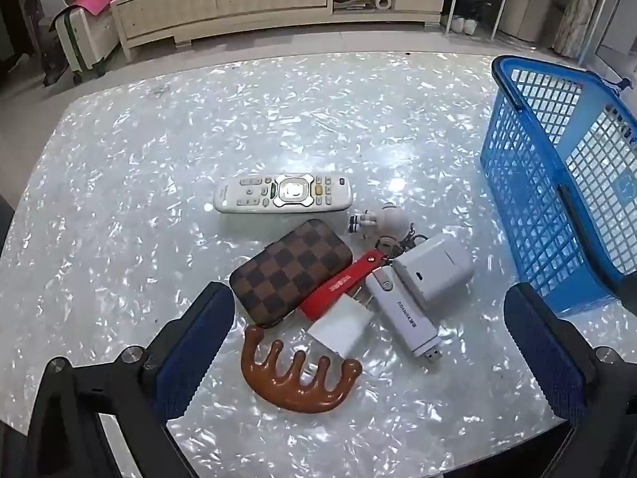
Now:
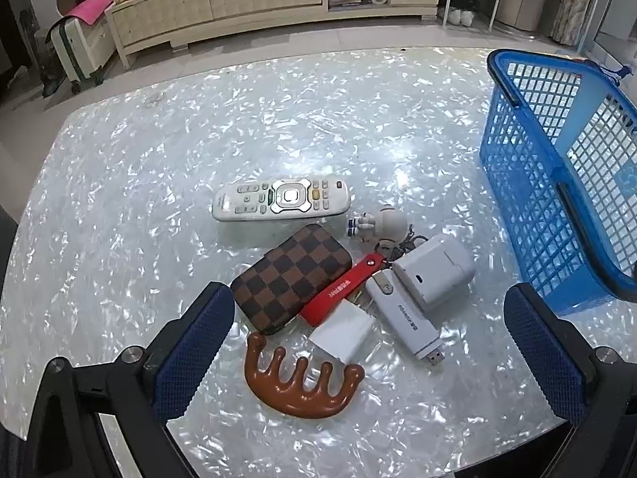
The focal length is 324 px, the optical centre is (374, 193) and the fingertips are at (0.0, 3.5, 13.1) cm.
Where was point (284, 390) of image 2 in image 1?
[281, 383]
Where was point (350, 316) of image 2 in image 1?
[349, 311]
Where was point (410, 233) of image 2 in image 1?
[411, 232]
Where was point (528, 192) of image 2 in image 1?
[528, 196]
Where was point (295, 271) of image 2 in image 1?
[296, 265]
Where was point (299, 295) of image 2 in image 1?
[299, 289]
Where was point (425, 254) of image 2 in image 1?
[425, 253]
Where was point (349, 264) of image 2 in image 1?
[350, 260]
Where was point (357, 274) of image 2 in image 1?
[357, 270]
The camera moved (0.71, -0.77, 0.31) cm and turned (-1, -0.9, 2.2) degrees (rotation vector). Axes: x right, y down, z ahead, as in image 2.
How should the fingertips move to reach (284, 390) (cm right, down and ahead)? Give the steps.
Match in image 1: (281, 383)
Lens distortion: too large to triangulate
Depth: about 21.1 cm
Right of the camera: about -7.0 cm
Down from the camera: about 15.3 cm
Offset = (right, down, depth) - fingertips = (-7.0, 15.3, 21.1) - (0.0, 3.5, 13.1) = (-7.0, 11.8, 8.0) cm
Between the fingers? no
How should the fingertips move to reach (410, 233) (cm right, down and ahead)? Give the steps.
Match in image 1: (411, 232)
Lens distortion: small
With the camera's turn undone = (411, 232) rotated by (1, 0.9, -2.2) degrees = (417, 225)
Disparity in y = 225 - 233 = -8 px, too small to triangulate
Depth: about 30.5 cm
Right of the camera = (x - centre x) * depth / focal length = (410 - 374) * 30.5 / 324 = 3.4 cm
Down from the camera = (y - centre y) * depth / focal length = (233 - 193) * 30.5 / 324 = 3.8 cm
Offset = (right, down, depth) - fingertips = (3.4, 3.8, 30.5) - (0.0, 3.5, 13.1) = (3.4, 0.3, 17.4) cm
Between the fingers? no
